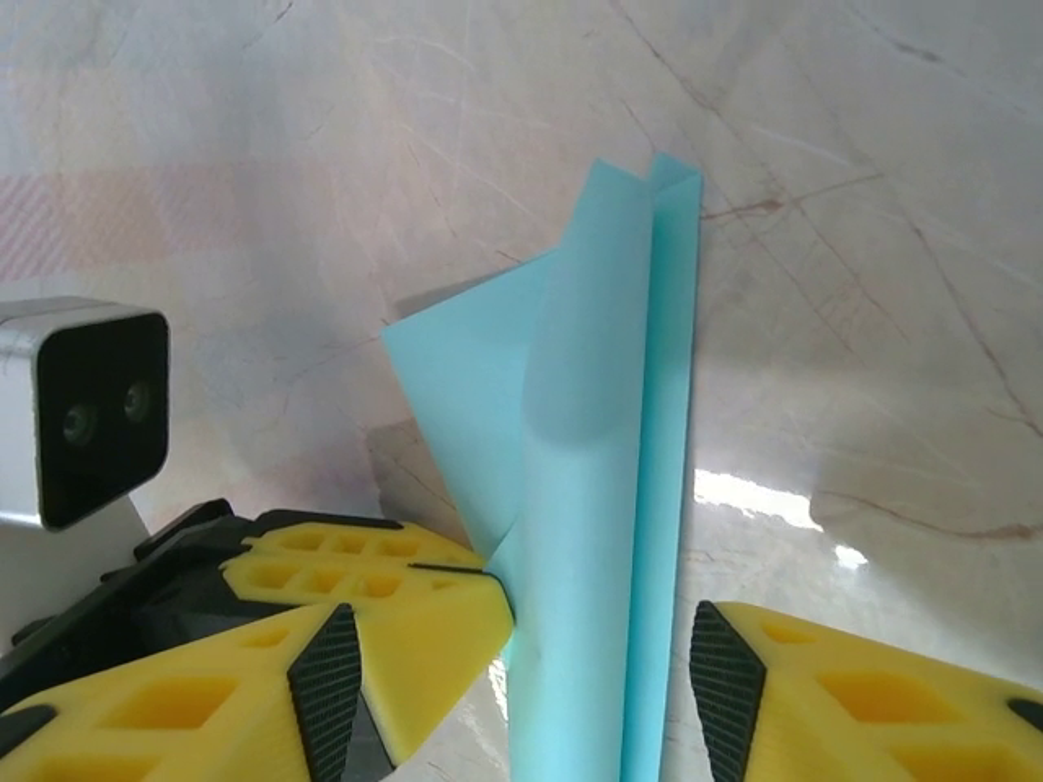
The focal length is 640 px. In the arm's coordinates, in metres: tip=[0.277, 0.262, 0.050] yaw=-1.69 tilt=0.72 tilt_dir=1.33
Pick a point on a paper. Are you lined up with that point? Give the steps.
Paper: pixel (603, 473)
Going straight down, the gripper lands at: (630, 546)
Offset right in the image ≈ -0.004 m
Offset up in the image ≈ 0.015 m
Image right, in the arm's axes = (cos(yaw), sin(yaw)) = (cos(-1.69), sin(-1.69)) = (-0.119, -0.993)
Image up, in the arm's axes = (-sin(yaw), cos(yaw)) = (0.993, -0.119)
Move = offset right × image right + offset up × image up = -0.004 × (-0.119, -0.993) + 0.015 × (0.993, -0.119) = (0.015, 0.002) m
Target = tip + move = (0.277, 0.262) + (0.015, 0.002) = (0.292, 0.264) m
Length of the move = √(0.015² + 0.002²) = 0.015 m
Lined up (within 0.02 m)? 0.015 < 0.02, so yes
